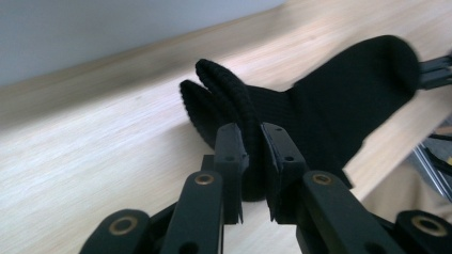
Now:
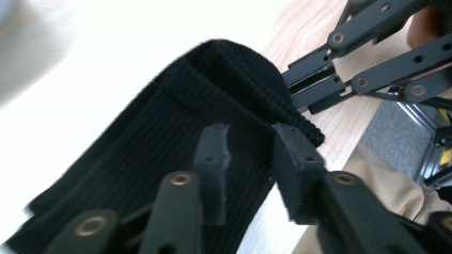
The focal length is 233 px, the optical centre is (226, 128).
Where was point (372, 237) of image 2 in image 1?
on the gripper
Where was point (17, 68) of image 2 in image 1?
[277, 26]
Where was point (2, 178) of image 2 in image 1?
[267, 74]
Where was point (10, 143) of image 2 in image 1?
[271, 59]
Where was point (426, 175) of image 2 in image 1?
hidden
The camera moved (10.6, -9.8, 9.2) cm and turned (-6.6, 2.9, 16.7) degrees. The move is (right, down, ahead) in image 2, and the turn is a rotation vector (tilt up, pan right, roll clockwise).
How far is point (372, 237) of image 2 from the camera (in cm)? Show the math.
Same point in image 1: it moves with the camera, so can't triangulate
Depth ≈ 4.8 cm
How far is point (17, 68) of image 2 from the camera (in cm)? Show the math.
Same point in image 1: (277, 26)
Lens distortion: small
Corrected for the turn = (277, 26) rotated by (6.6, -2.9, -16.7) degrees = (231, -16)
Disparity in x = 231 - 17 = 214 px
Pixels from centre = 231 - 226 = 5 px
Depth = (focal length * move right - pixels from centre * move ahead) / disparity = (233 * 10.6 - 5 * 9.2) / 214 = (2469.8 - 46) / 214 = 2423.8 / 214 = 11.3 cm
